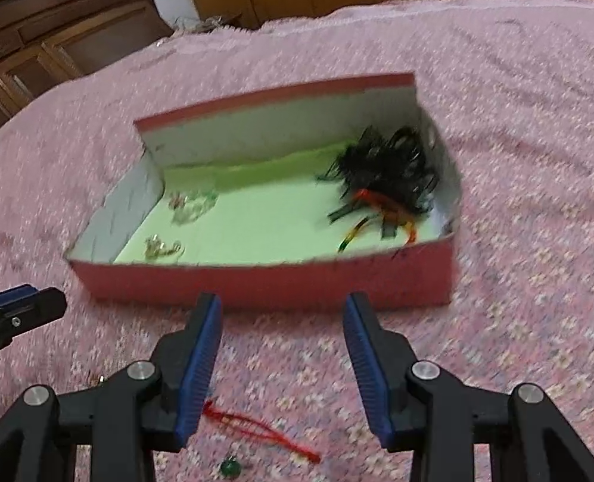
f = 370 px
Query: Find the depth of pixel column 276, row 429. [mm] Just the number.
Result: 166
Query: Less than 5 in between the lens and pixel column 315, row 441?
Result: No.
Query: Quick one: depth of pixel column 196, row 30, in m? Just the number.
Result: 1.635
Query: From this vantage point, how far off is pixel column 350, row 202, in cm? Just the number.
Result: 27.6
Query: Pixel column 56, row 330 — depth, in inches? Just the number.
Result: 9.9
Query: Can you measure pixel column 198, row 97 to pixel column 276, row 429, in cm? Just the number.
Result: 51.3
